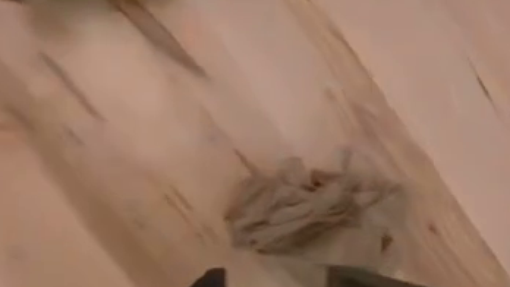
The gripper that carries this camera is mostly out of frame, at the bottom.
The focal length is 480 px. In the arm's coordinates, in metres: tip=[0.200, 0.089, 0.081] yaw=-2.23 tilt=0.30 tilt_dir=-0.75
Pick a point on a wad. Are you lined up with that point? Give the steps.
Wad: pixel (305, 204)
Where the gripper would land: (250, 234)
Gap right in the image ≈ 0.023 m
Gap up in the image ≈ 0.013 m
Image right, in the arm's axes = (cos(yaw), sin(yaw)) = (cos(-2.23), sin(-2.23)) = (-0.612, -0.790)
Image up, in the arm's axes = (-sin(yaw), cos(yaw)) = (0.790, -0.612)
Move = gap right * image right + gap up * image up = 0.023 * (-0.612, -0.790) + 0.013 * (0.790, -0.612) = (-0.004, -0.026) m
New position = tip + move = (0.200, 0.089) + (-0.004, -0.026) = (0.196, 0.063) m
Distance to move = sqrt((-0.004)^2 + (-0.026)^2) = 0.026 m
Lined up (within 0.02 m)? 0.026 >= 0.02, so no
